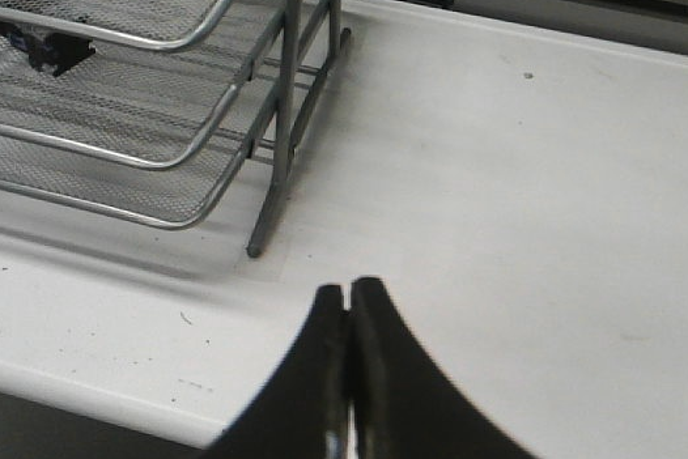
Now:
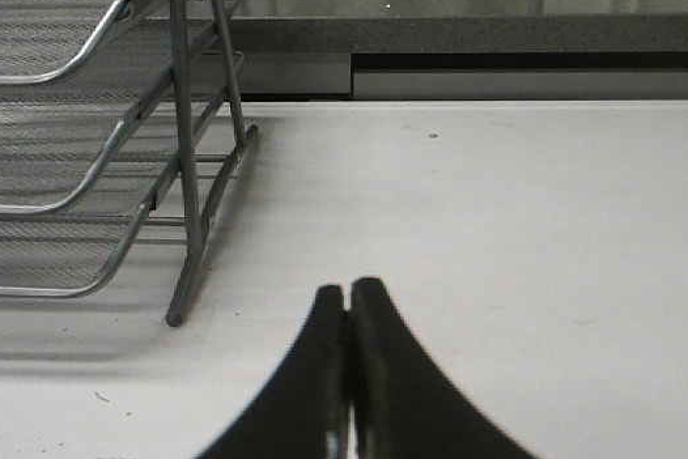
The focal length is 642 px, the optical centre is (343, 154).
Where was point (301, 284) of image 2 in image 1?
[371, 234]
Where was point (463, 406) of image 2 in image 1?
on the gripper
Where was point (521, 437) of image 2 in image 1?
[547, 445]
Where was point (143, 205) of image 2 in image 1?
[240, 153]
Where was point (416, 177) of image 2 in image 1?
[501, 126]
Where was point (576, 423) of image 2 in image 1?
[599, 442]
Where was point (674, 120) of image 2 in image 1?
out of view
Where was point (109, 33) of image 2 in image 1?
[234, 3]
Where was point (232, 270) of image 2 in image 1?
[309, 204]
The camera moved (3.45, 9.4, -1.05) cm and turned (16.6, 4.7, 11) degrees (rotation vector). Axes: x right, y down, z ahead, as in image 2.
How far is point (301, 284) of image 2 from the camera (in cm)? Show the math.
In image 1: (371, 234)
Lens distortion: small
With the camera's turn undone = (371, 234) rotated by (-16.6, -4.7, -11) degrees = (353, 432)
Shift in y = 432 − 284 = 148 px
Pixels from centre = 432 − 154 = 278 px
Depth = (focal length × move down − pixels from centre × move ahead) ÷ shift = (642 × 9.4 − 278 × (-1.05)) ÷ 148 = (6034.8 − (-291.9)) ÷ 148 = 6326.7 ÷ 148 = 42.7 cm
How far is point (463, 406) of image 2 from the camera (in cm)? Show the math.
In image 1: it moves with the camera, so can't triangulate
Estimated depth ≈ 7.4 cm
